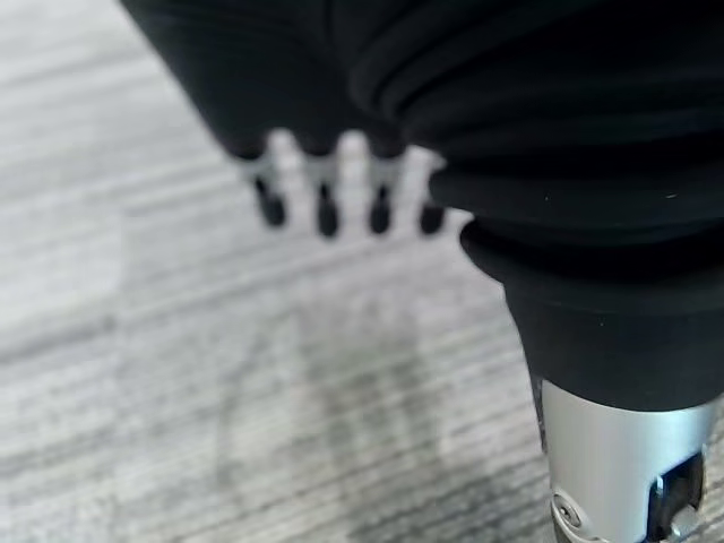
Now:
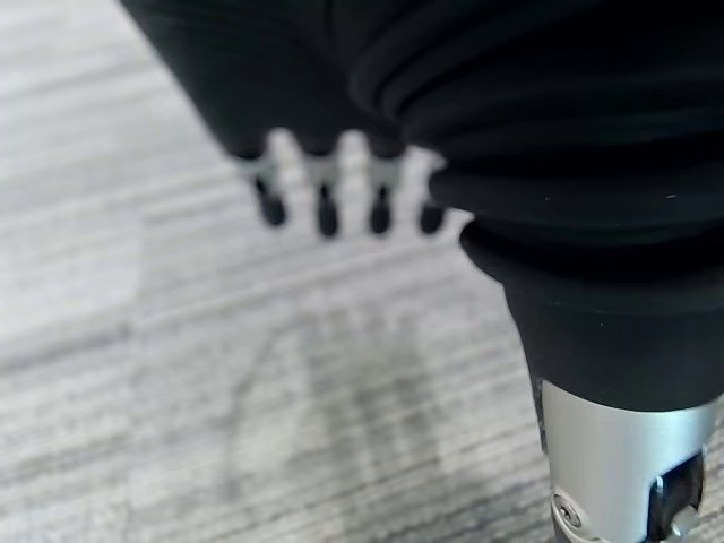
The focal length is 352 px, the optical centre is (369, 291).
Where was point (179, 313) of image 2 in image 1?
[164, 305]
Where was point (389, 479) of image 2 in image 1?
[381, 463]
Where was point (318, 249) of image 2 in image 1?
[306, 239]
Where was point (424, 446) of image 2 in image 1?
[416, 430]
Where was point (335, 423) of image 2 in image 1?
[327, 410]
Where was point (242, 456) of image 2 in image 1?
[231, 445]
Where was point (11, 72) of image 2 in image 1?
out of view
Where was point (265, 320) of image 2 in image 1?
[253, 310]
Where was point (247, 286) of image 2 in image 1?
[234, 276]
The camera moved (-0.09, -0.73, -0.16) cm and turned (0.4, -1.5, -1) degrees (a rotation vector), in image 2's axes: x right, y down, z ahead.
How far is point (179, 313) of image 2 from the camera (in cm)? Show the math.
In image 1: (164, 305)
Lens distortion: small
Corrected for the turn = (164, 305) rotated by (-0.4, 1.5, 1) degrees = (176, 304)
Parallax in y = 304 - 313 = -9 px, too small to triangulate
Depth by eye ≈ 25.9 cm
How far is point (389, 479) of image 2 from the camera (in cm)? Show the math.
In image 1: (381, 463)
Lens distortion: small
Corrected for the turn = (381, 463) rotated by (-0.4, 1.5, 1) degrees = (387, 467)
Parallax in y = 467 - 479 = -12 px
Pixels from centre = 467 - 291 = 176 px
Depth = (focal length × move down - pixels from centre × move ahead) / parallax = (352 × (-0.73) - 176 × (-0.16)) / (-12) = (-256.96 - (-28.16)) / (-12) = -228.8 / (-12) = 19.1 cm
